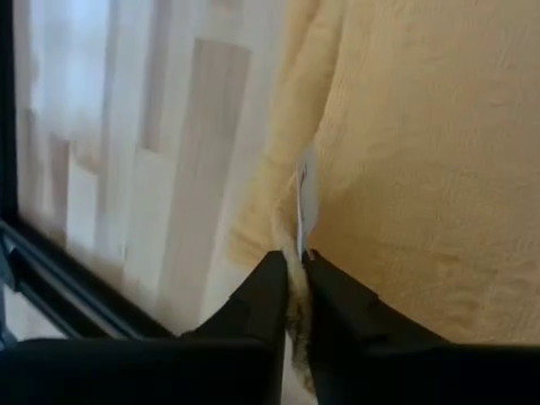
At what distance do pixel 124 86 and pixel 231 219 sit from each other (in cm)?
13.4

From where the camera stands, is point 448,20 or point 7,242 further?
point 7,242

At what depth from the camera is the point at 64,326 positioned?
34.3 centimetres

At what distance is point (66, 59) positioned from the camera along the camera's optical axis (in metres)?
0.299

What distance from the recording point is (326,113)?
187 mm

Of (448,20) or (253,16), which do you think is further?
(253,16)

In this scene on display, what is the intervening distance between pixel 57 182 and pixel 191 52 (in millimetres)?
203

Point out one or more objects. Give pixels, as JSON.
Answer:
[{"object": "small white tag", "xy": [304, 208]}]

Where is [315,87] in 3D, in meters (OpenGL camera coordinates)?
(0.023, 0.058, -0.185)

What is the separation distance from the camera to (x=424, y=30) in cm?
16.8

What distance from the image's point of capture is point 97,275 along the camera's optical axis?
1.090 ft

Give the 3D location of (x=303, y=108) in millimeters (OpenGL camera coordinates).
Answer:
(17, 48, -189)

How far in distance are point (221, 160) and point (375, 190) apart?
0.102 meters

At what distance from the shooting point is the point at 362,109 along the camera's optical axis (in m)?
0.179

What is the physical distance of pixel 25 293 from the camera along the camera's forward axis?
1.246ft

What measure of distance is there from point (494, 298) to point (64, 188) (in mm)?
345

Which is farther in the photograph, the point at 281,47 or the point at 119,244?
the point at 119,244

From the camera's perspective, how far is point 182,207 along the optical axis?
0.260m
